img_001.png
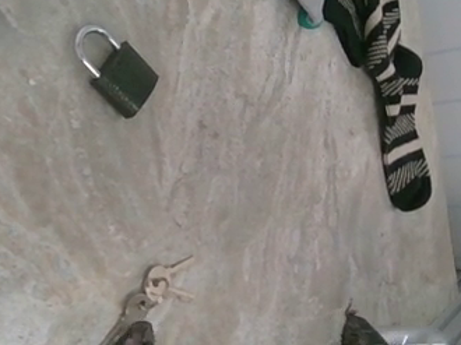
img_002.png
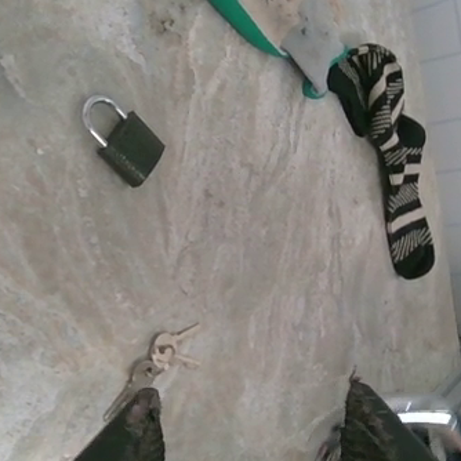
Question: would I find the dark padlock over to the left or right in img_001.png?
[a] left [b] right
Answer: a

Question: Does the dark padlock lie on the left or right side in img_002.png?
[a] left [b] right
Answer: a

